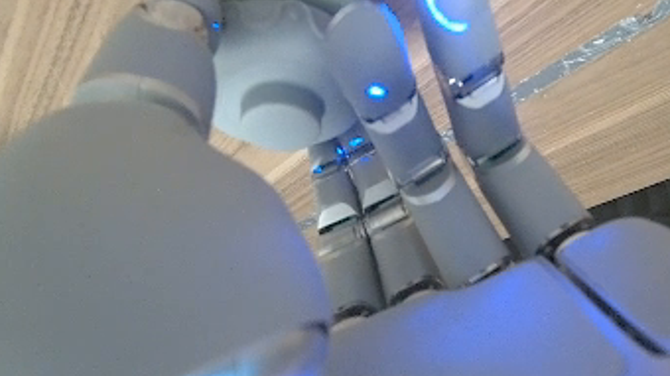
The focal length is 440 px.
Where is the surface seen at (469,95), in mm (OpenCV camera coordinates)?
(34, -21, 107)

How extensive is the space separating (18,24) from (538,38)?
0.877ft

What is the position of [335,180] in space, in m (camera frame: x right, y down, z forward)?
(0.002, -0.002, 0.147)

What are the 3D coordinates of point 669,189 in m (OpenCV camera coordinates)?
(0.346, 0.002, 0.405)

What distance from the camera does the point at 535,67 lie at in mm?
262

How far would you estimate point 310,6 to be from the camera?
0.128 metres

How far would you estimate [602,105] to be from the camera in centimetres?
29.6

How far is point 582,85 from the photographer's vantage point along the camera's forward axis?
27.8 centimetres

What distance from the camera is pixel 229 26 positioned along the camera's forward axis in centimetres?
12.5

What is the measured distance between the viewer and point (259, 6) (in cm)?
12.5

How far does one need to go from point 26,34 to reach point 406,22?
188 mm

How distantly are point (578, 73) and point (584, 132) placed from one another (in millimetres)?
80

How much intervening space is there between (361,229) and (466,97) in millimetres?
49

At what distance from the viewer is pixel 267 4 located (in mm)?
125

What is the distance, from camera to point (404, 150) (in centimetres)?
11.4

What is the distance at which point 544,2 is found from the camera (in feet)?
0.718
